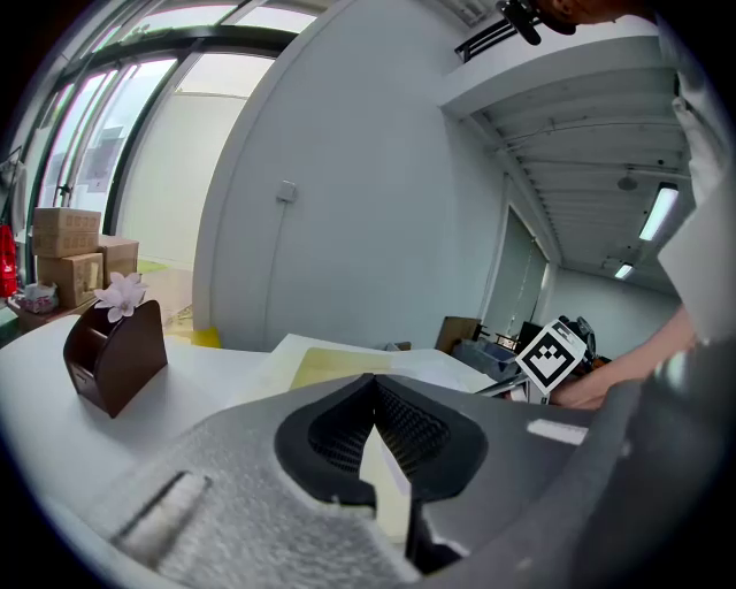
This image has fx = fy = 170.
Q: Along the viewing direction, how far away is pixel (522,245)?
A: 86.4 inches
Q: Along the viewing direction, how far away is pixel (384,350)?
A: 46.9 inches
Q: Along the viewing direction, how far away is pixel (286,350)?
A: 11.1 inches
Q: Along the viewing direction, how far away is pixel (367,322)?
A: 42.3 inches
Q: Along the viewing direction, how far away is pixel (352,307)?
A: 39.7 inches
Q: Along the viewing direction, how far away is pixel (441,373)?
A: 17.0 inches
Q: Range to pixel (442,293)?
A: 52.3 inches
